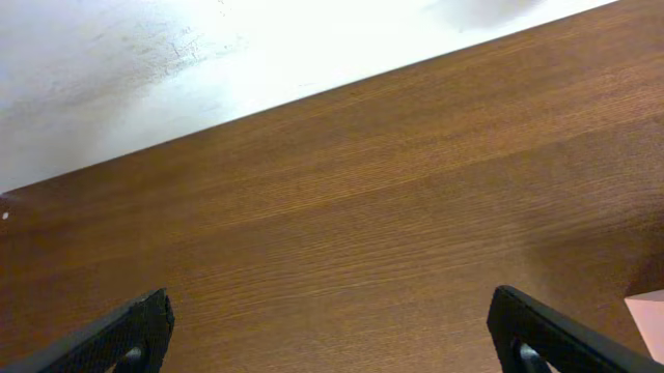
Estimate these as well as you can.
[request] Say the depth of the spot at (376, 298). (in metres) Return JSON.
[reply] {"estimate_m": 0.364}
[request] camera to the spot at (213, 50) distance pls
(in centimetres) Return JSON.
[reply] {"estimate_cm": 34.7}
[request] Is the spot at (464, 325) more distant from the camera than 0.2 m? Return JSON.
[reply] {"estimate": true}
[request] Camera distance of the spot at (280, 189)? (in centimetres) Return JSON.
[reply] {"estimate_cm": 42.4}
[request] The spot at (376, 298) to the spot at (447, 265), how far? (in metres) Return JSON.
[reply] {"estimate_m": 0.084}
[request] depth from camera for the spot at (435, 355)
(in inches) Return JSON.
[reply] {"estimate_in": 13.3}
